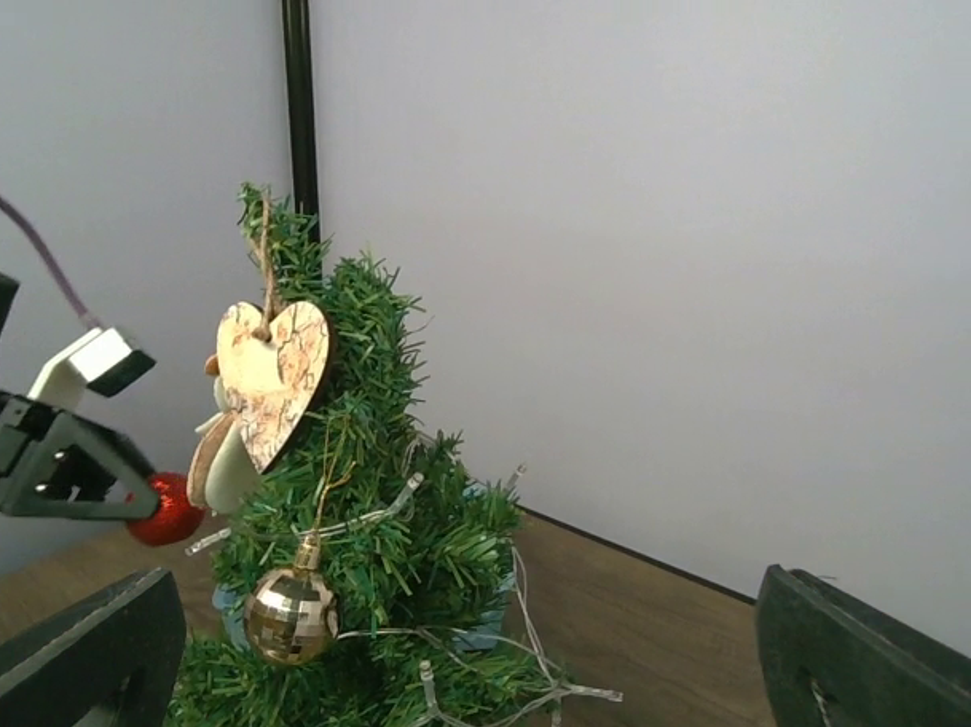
- Is the gripper's right side, from the camera's view, the side facing the gold bauble at [292, 625]?
a) no
b) yes
- a
- If we cropped this photo down to only its left half, would the gold bauble at [292, 625] still be in it?
a) yes
b) no
- a
- Would the red glitter ball at [176, 522] need a longer hook than the gold bauble at [292, 625] to pull it in to the camera?
a) no
b) yes
- b
